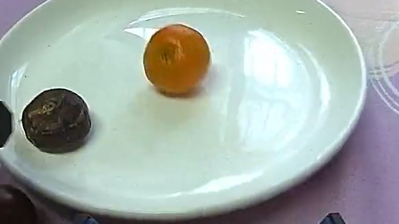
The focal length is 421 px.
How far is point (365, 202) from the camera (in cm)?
21.8
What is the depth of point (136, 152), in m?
0.243
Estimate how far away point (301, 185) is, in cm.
22.9
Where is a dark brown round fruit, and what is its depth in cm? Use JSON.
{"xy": [57, 121], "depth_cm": 22.9}
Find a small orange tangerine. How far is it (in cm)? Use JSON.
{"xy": [176, 60], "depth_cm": 25.9}
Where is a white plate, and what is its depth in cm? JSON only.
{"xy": [243, 142], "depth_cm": 24.7}
